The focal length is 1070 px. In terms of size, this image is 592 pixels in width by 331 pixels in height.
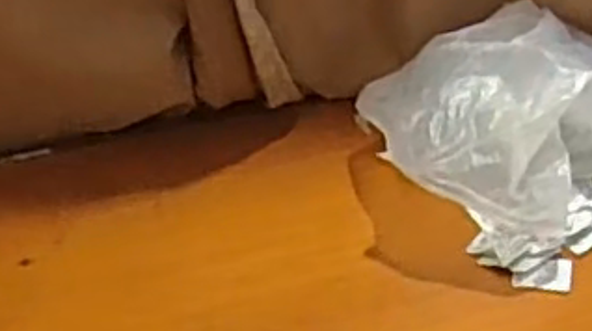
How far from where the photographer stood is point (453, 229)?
2.664 feet

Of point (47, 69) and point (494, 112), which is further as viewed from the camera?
point (47, 69)

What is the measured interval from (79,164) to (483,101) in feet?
1.150

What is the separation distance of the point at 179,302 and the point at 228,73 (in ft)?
0.604

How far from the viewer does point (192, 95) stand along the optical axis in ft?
2.822

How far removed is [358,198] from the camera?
2.749 feet

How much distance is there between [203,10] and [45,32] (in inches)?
4.43

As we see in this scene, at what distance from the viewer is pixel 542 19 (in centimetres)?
79.3

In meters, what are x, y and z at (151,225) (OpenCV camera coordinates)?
(-0.109, 0.046, 0.830)

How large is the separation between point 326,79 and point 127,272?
0.219 metres

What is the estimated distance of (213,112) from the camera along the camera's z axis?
91.0cm

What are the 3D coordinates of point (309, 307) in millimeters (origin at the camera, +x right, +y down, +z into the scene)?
(10, 100, 754)

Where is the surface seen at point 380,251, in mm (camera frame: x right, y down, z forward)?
(64, 65, 796)

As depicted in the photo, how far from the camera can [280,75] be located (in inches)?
32.80

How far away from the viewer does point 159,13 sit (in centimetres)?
80.0

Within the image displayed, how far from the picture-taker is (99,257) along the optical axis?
0.818 metres

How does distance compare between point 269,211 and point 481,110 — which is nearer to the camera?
point 481,110

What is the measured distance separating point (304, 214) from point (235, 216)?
5.2 cm

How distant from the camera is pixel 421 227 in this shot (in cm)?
81.5
